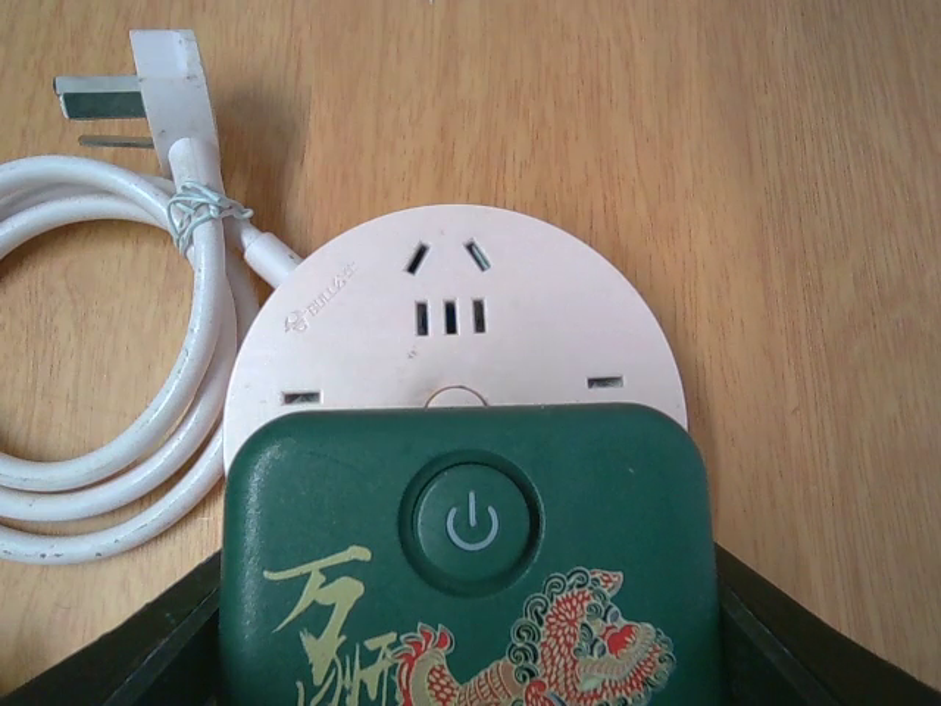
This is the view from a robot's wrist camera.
**Is the three-pin plug @ (163,88) right or left of the gripper's fingertips from this viewpoint?**
Left

**In the wrist camera image, does the round socket @ (458,315) need to be moved right or left to be at the three-pin plug @ (163,88)?**
Left

**On screen, must the round socket @ (458,315) move down or up to reach the three-pin plug @ (163,88)?**
Up

